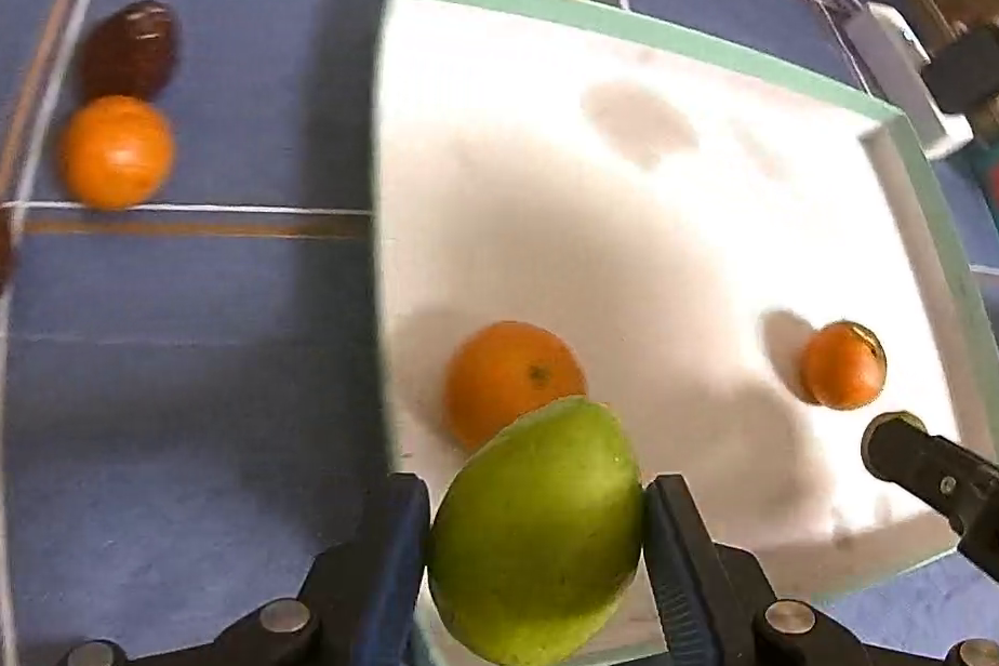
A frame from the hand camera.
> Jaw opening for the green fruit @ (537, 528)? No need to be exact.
roughly 36 millimeters
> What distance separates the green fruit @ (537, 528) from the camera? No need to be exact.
Close to 103 millimeters.
